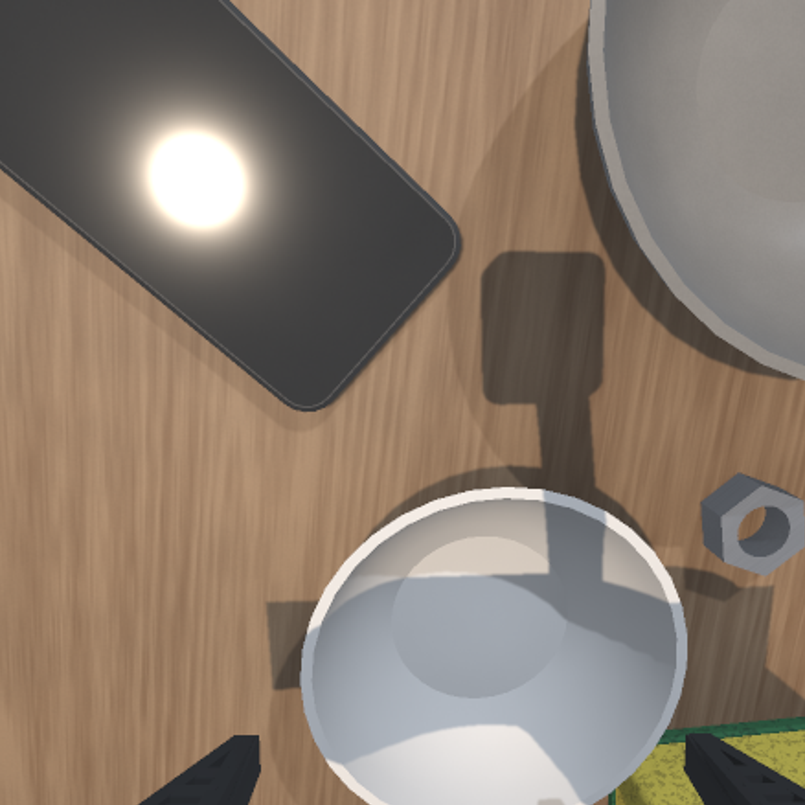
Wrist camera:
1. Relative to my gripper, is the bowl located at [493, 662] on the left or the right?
right
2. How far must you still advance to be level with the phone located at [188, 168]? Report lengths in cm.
4.6 cm
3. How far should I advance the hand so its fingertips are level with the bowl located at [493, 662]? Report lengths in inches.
2.9 in
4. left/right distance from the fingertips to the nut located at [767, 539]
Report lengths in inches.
right: 3.8 in
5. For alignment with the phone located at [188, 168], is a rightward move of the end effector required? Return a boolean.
false
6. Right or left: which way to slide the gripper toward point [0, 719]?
left
